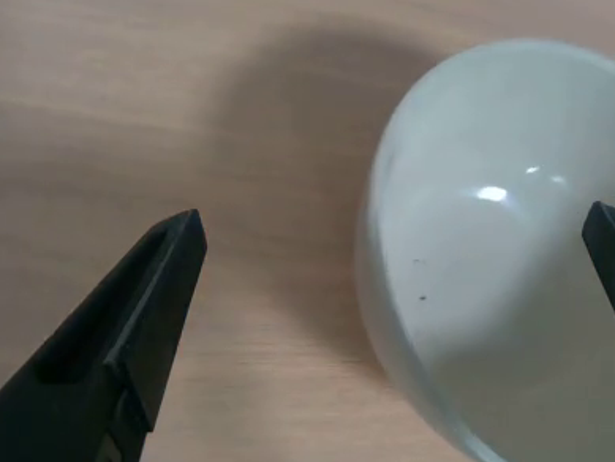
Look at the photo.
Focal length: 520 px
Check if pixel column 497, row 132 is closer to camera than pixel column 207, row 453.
no
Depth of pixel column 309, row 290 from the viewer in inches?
7.4
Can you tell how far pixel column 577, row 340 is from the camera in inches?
7.3
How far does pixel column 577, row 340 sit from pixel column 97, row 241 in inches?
6.9
